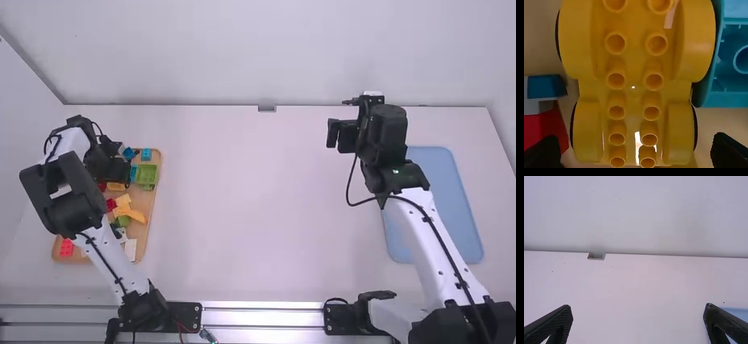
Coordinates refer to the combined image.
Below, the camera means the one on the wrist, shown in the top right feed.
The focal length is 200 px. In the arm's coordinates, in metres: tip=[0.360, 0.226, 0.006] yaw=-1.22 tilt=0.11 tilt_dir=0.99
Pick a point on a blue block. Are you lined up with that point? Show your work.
Blue block: at (744, 97)
Where the gripper would land: (636, 139)
Error right in the image ≈ 0.051 m
Error up in the image ≈ 0.023 m
Image right, in the arm's axes = (cos(yaw), sin(yaw)) = (cos(-1.22), sin(-1.22)) = (0.344, -0.939)
Image up, in the arm's axes = (-sin(yaw), cos(yaw)) = (0.939, 0.344)
Move = error right × image right + error up × image up = 0.051 × (0.344, -0.939) + 0.023 × (0.939, 0.344) = (0.039, -0.040) m
Goal = tip + move = (0.360, 0.226) + (0.039, -0.040) = (0.399, 0.186) m
Length of the move = √(0.039² + (-0.040)²) = 0.056 m
Lined up (within 0.02 m)? 0.056 ≥ 0.02, so no
